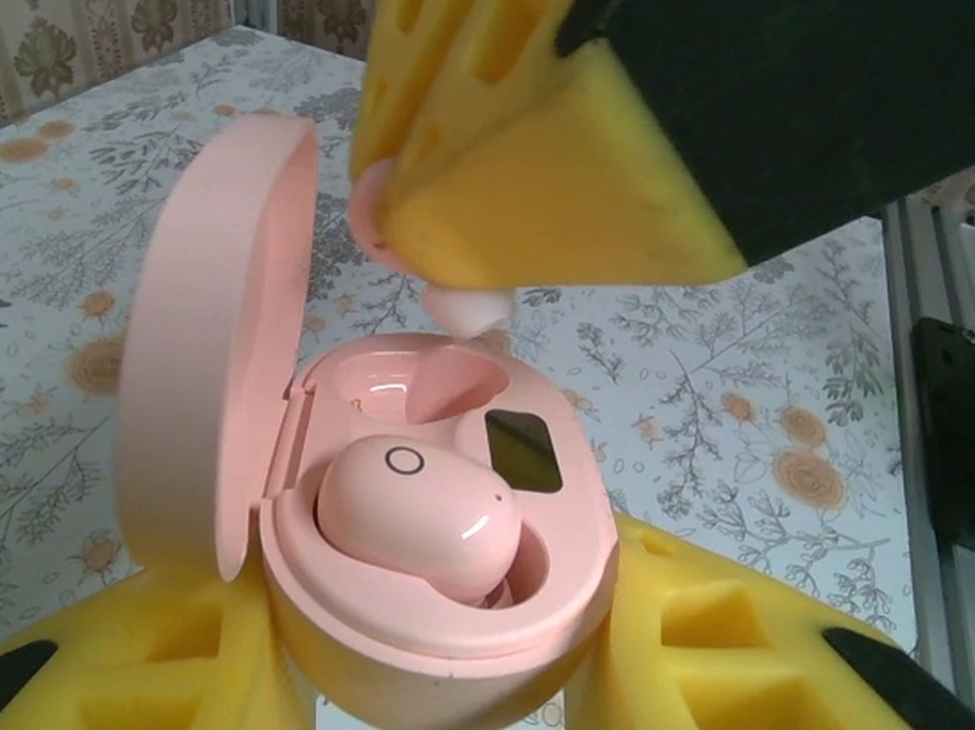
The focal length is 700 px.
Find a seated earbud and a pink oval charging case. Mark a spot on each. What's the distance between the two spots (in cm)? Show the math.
Seated earbud: pixel (411, 507), depth ≈ 6.7 cm
Pink oval charging case: pixel (213, 425), depth ≈ 5.0 cm
Offset in the image plane ≈ 1.8 cm
Depth offset = 6.7 - 5.0 = 1.7 cm
Total distance = sqrt(offset in the image plane^2 + depth offset^2) = sqrt(1.8^2 + 1.7^2) = 2.5 cm
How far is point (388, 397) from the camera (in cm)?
10.4
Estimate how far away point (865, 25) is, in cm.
6.0
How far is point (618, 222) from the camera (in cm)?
6.9
